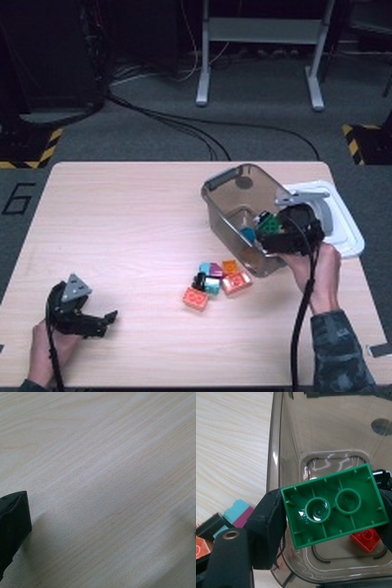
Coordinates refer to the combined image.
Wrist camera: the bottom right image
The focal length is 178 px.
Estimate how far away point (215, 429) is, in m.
0.350
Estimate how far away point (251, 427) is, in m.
0.351
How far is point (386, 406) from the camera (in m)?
0.244
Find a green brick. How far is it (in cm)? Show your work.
Position in the image: (334, 506)
Opposite edges: (287, 519), (379, 492)
Span in the image = sqrt((379 - 287)^2 + (519 - 492)^2) = 96 px
Physical span ≈ 4.5 cm
Depth = focal length * physical span / span in the image = 178 * 4.5 / 96 = 8.3 cm
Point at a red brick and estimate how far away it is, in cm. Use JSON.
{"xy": [364, 538], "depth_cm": 22.5}
